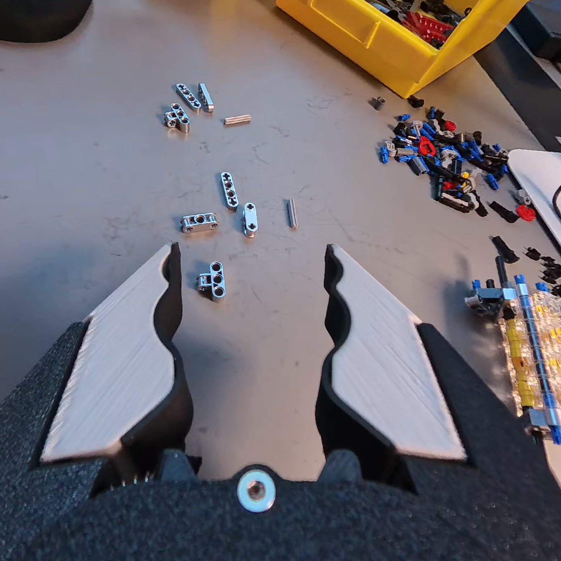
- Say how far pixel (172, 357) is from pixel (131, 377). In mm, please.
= 10
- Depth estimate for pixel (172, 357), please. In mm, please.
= 76
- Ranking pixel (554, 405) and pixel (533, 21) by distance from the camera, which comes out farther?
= pixel (533, 21)
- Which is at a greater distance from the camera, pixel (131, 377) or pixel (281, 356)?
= pixel (281, 356)
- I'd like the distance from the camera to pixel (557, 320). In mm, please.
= 194
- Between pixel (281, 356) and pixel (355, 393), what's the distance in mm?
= 112
